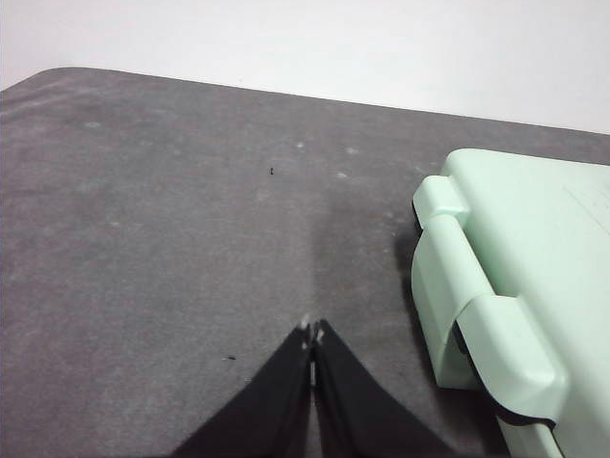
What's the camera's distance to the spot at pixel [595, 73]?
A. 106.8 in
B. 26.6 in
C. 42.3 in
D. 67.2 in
B
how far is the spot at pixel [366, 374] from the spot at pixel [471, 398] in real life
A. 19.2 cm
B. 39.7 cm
A
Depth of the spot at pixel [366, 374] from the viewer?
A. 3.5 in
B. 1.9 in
A
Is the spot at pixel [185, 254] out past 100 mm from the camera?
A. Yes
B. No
A
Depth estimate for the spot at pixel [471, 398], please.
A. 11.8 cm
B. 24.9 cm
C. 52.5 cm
B
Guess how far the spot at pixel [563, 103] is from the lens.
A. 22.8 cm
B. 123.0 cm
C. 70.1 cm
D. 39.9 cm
C
